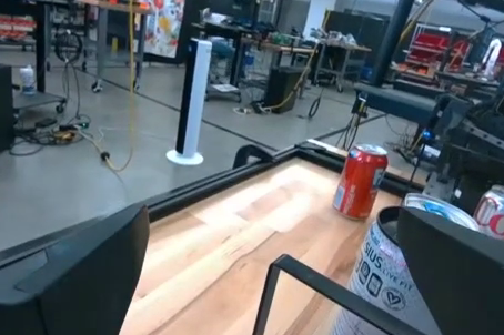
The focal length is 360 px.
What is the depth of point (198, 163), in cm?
258.5
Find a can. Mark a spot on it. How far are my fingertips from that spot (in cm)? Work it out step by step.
Where the fingertips would meet: pixel (275, 221), depth ~ 11.0 cm
Can: pixel (365, 161), depth ~ 58.3 cm
Ahead = object depth - fingertip depth = 58.3 - 11.0 = 47.3 cm
Right of the fingertips ~ 19.1 cm
Down from the fingertips ~ -1.5 cm
Total distance = sqrt(ahead**2 + right**2 + down**2) = sqrt(47.3**2 + 19.1**2 + (-1.5)**2) = 51.0 cm
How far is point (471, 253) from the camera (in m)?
0.077
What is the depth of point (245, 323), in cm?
35.9
